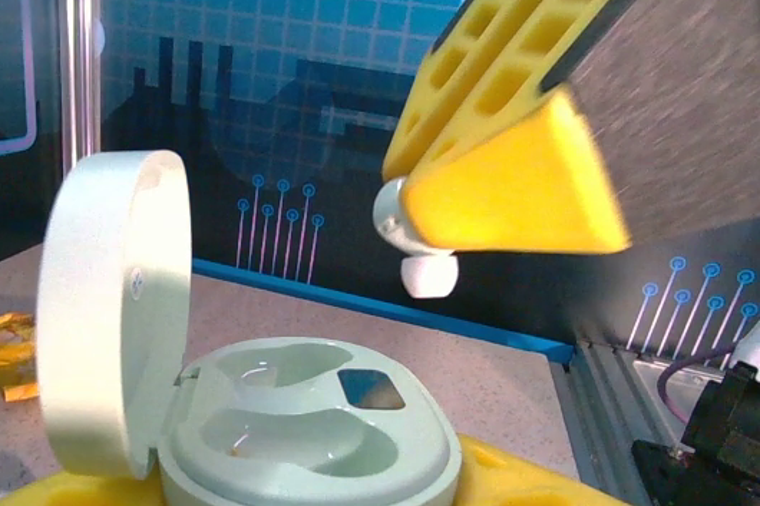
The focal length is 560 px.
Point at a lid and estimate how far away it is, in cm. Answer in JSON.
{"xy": [115, 268], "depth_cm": 5.2}
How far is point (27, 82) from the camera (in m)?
0.713
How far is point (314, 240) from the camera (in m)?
0.780
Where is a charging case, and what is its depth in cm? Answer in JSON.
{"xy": [306, 455], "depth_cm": 7.1}
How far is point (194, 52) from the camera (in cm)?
73.9
